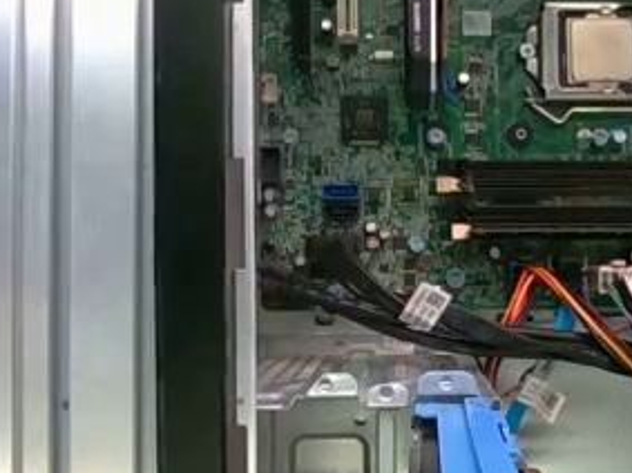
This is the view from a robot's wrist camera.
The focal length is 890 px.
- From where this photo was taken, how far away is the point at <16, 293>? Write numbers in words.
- Forty-four centimetres
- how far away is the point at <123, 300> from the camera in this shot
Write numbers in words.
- Forty-three centimetres
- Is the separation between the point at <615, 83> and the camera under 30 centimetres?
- No
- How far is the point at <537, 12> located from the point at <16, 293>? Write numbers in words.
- Twenty-eight centimetres
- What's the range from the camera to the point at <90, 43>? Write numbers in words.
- Forty-four centimetres
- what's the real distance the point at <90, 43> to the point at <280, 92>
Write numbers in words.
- Ten centimetres
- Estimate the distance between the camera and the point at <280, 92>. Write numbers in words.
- Forty-one centimetres
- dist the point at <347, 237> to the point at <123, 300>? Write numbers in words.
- Eleven centimetres
